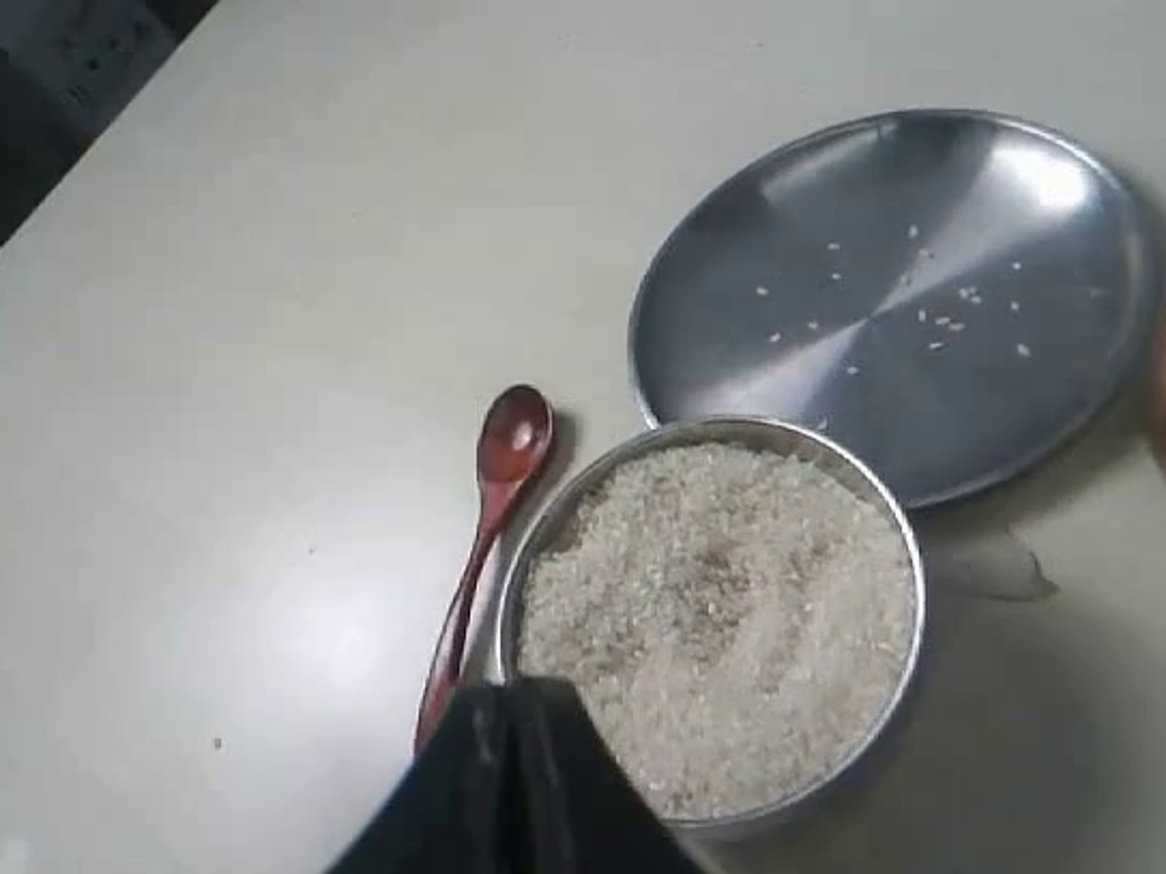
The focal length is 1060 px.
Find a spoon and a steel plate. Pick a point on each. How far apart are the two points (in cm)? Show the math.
Spoon: pixel (512, 449), depth ~ 47.3 cm
Steel plate: pixel (922, 288), depth ~ 43.3 cm
Gap in the image plane ~ 17.9 cm
Depth gap = 47.3 - 43.3 = 4.0 cm
Straight-line distance = sqrt(gap in the image plane**2 + depth gap**2) = sqrt(17.9**2 + 4.0**2) = 18.3 cm
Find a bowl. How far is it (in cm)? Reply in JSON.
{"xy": [765, 434], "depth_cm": 35.7}
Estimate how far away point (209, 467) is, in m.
0.593
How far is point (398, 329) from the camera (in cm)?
58.1
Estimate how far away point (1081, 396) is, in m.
0.369
